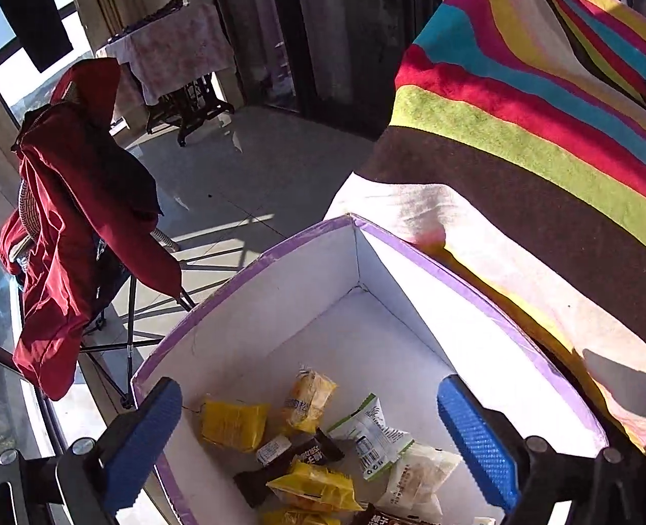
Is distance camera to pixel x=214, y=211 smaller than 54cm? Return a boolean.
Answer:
False
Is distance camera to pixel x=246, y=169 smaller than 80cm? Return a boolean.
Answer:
False
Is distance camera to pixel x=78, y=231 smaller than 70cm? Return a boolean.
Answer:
True
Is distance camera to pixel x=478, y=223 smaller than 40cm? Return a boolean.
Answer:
True
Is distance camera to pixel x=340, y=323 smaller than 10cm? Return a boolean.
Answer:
False
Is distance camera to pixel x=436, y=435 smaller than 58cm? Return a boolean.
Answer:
True
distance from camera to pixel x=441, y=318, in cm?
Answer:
26.7cm.
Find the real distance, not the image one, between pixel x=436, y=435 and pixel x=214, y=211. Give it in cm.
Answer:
114.9cm.
